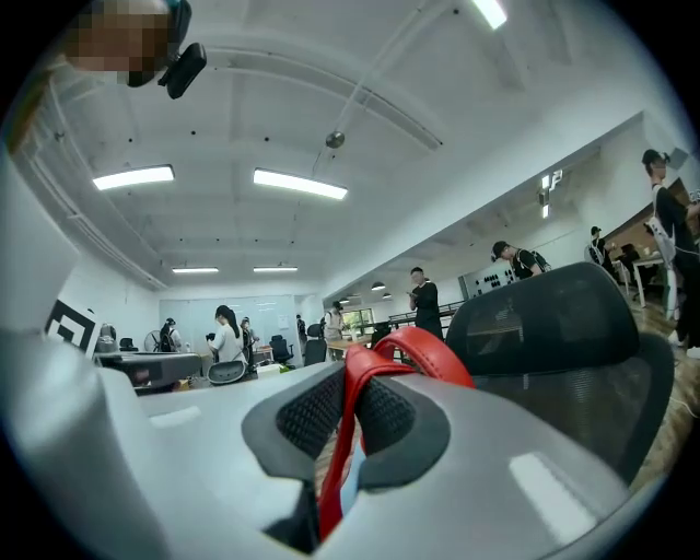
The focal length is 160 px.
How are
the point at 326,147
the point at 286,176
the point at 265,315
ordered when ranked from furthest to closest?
the point at 265,315, the point at 326,147, the point at 286,176

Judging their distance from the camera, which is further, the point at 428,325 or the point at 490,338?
the point at 428,325

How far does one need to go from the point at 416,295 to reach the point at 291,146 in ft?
9.662

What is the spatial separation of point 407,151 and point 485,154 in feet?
4.139

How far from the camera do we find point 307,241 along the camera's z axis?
4.898 metres

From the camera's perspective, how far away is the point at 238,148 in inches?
69.77

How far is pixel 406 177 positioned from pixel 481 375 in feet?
10.822

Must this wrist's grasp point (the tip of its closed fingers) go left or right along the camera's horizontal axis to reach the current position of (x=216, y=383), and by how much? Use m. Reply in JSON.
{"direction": "left", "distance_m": 0.954}

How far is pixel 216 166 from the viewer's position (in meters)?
1.905

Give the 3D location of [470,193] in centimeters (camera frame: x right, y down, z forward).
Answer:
(162.3, -117.0, 179.2)

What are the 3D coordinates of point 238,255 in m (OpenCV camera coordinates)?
(-3.562, -0.779, 4.687)

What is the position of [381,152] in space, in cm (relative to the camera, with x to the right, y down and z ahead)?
(51.2, -211.9, 233.7)

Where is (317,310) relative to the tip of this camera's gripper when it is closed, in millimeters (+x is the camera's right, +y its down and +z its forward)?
(-1215, 1085, 5954)

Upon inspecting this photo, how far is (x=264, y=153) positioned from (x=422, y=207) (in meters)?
2.666

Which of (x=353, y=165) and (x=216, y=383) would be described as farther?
(x=353, y=165)

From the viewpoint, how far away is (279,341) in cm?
468.1

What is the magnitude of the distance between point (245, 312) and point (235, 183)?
149.04 inches

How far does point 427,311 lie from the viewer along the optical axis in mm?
2272

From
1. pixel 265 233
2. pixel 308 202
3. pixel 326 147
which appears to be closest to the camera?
pixel 326 147

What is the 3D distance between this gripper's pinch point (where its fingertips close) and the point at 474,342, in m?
0.315

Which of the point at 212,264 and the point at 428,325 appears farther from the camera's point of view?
the point at 212,264

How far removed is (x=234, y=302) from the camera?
4.554 meters

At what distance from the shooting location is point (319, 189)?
1.986m

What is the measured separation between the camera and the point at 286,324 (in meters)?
5.188

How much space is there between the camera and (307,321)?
235.83 inches

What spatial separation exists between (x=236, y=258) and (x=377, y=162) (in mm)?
4982

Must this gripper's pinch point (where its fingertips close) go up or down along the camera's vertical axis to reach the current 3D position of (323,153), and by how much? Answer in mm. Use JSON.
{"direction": "up", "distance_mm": 2059}
